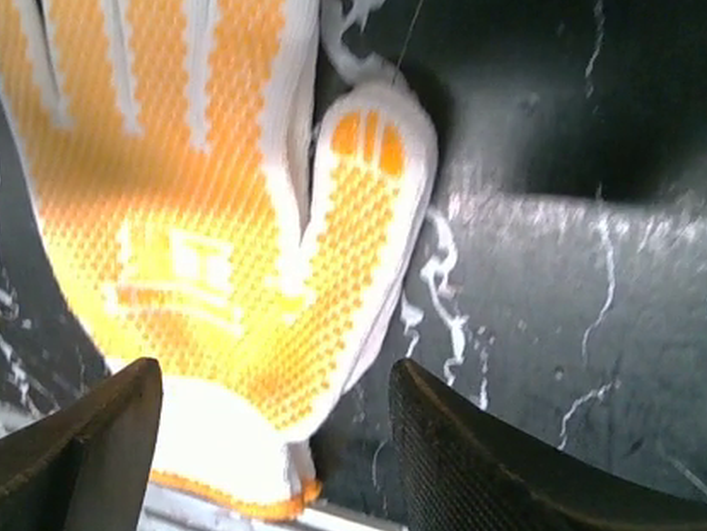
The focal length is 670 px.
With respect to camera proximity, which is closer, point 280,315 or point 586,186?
point 586,186

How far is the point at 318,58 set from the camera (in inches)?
7.05

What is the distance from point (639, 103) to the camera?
0.513ft

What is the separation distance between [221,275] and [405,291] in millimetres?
58

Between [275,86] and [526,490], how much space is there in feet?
0.395

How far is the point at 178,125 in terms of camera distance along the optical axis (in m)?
0.188

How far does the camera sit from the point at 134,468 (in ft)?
0.376

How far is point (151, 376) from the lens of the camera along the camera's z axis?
0.425ft

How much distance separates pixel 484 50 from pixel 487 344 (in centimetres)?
8.6

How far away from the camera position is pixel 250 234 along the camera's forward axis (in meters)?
0.201

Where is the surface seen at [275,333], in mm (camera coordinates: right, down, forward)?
(-25, 22, 212)

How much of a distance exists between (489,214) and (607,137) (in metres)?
0.035

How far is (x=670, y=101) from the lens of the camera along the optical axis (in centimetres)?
15.4

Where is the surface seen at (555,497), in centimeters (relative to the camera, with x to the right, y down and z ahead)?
(2.2, 2.5, 7.4)

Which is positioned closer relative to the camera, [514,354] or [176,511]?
[514,354]

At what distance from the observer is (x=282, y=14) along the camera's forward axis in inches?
6.37

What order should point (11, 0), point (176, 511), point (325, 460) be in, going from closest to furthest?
point (11, 0) < point (325, 460) < point (176, 511)

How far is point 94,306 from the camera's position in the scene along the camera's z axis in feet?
0.739

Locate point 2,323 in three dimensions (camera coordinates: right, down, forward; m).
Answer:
(-0.169, 0.028, 0.307)

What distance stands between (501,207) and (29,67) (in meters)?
0.144

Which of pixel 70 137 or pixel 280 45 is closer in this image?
pixel 280 45

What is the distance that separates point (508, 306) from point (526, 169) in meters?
0.042

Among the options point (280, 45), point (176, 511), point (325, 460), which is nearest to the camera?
point (280, 45)
